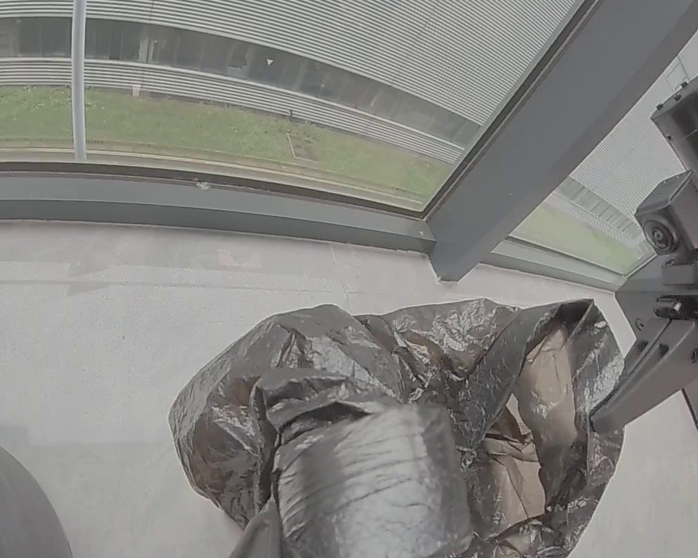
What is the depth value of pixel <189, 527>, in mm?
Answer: 311 millimeters
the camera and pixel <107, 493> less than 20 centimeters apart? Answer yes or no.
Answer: No
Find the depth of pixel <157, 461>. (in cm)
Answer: 34.2 centimeters
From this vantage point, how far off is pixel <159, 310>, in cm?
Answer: 46.7 centimeters
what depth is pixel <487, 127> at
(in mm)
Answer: 669 millimeters
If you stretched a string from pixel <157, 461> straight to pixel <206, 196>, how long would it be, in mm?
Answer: 428 millimeters
